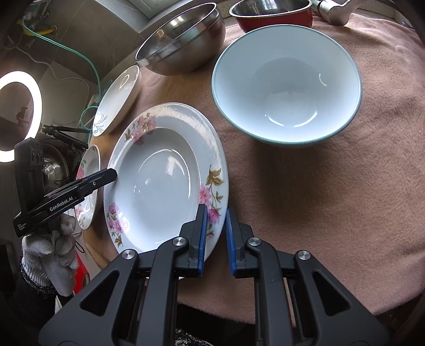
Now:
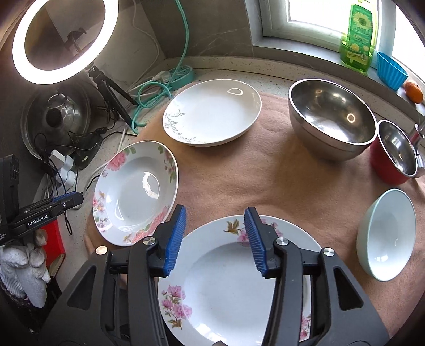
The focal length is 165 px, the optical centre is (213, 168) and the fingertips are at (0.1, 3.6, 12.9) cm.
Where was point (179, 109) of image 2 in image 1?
[102, 115]
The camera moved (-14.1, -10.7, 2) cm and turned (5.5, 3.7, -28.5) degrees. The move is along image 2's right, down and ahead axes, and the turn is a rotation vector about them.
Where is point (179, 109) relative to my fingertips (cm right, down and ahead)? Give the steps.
Match in image 1: (102, 115)
Lens distortion: too large to triangulate
Depth ≈ 31.8 cm
Right of the camera ≈ -7.0 cm
Down from the camera ≈ -12.2 cm
From the fingertips = (right, down, depth) - fingertips = (-7.0, -12.2, 31.8) - (0.1, 3.6, 12.9) = (-7.1, -15.8, 18.9) cm
Between the fingers? no
